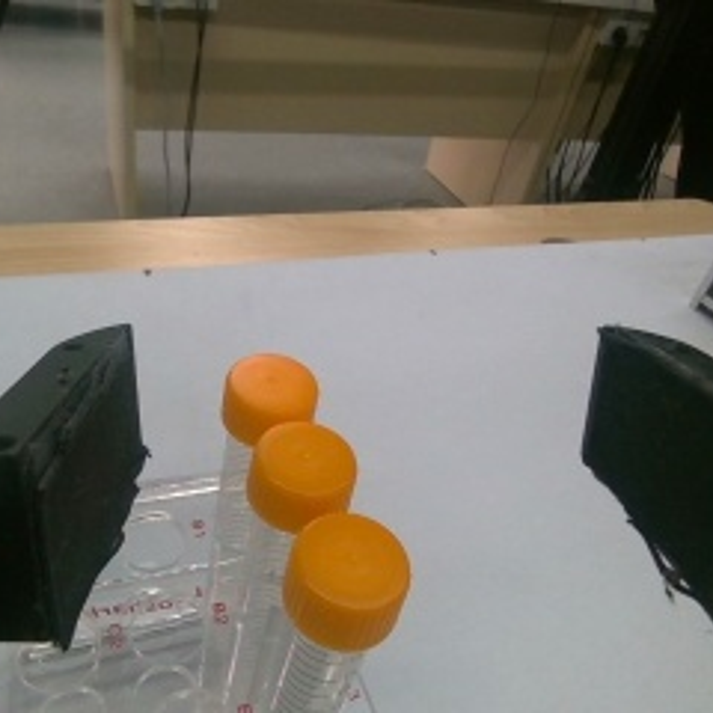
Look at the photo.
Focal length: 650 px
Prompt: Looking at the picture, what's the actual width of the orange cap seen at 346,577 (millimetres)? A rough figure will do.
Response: 19 mm

